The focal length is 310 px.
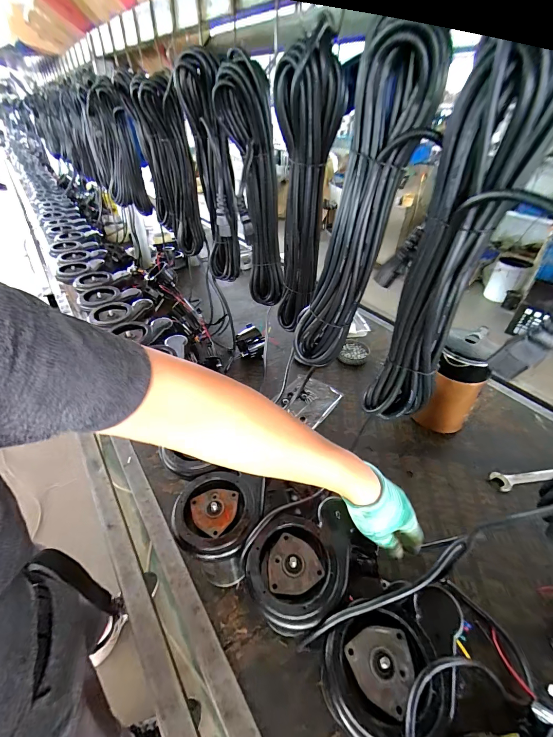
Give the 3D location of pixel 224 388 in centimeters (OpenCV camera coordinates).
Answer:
(-5.6, 2.2, 33.4)

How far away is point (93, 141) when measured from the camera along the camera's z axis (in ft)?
3.49

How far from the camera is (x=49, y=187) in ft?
6.51

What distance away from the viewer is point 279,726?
0.40 meters

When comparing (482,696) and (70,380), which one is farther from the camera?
(482,696)

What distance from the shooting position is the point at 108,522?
58.9 centimetres

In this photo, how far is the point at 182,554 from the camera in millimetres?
548

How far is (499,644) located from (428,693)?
27.0 centimetres

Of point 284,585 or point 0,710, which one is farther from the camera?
point 284,585

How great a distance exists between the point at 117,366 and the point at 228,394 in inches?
4.52

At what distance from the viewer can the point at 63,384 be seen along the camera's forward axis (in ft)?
0.75

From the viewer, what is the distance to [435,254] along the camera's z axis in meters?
0.28

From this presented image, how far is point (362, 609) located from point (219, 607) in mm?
270

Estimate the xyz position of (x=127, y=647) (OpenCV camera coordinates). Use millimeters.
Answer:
(-471, 884, 982)

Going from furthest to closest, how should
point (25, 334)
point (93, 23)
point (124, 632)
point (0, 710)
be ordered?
point (124, 632) > point (93, 23) > point (0, 710) > point (25, 334)

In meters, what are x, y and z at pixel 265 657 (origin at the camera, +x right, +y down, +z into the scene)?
(-0.015, 0.420, 0.451)

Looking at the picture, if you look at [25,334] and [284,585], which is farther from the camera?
[284,585]

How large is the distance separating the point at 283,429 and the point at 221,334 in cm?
72.6

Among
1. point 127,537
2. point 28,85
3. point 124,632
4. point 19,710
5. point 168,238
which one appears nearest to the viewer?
point 19,710

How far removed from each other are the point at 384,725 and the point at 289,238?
540 mm

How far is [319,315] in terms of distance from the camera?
39.6 cm

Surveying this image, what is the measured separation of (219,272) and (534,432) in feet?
2.77

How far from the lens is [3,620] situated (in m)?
0.27
